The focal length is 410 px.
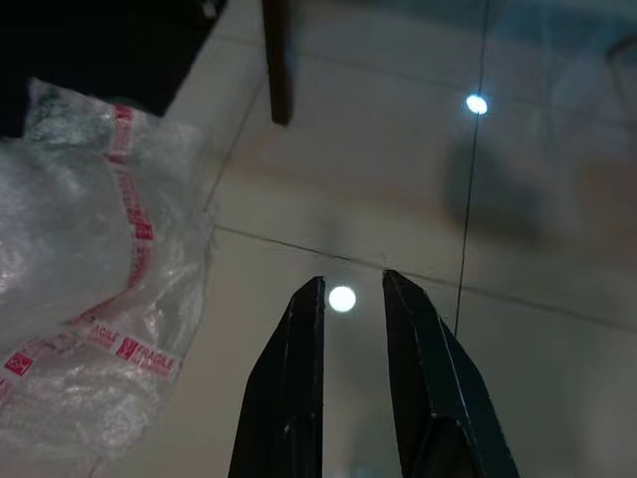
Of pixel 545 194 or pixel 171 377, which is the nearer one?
pixel 171 377

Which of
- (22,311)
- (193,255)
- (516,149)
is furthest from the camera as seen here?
(516,149)

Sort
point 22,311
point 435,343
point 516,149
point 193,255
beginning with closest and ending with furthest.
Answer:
point 435,343 → point 22,311 → point 193,255 → point 516,149

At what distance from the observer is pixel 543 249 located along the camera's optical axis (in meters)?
0.856

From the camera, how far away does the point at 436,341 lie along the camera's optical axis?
0.079 metres

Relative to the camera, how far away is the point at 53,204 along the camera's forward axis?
0.588m

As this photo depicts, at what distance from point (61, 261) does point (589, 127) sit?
1.166 meters

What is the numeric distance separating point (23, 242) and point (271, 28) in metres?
0.541

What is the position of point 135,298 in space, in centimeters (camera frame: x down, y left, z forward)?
(10.0, 30.8, 67.0)

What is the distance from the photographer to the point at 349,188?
0.865 meters

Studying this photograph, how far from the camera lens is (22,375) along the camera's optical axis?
0.574 m

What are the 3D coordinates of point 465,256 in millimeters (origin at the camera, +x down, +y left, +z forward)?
(37, -292, 826)

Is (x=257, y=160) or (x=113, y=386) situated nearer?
(x=113, y=386)

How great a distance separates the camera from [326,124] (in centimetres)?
93.4

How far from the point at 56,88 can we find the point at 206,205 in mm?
432

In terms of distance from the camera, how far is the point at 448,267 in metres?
0.813

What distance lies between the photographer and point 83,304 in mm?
613

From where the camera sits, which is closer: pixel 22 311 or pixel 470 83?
pixel 22 311

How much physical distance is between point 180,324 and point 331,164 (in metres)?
0.451

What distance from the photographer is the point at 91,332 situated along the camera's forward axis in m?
0.630

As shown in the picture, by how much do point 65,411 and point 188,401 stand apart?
16.9cm

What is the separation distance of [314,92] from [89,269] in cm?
63.7

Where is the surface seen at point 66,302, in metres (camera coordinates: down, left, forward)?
(0.093, 0.372, 0.587)
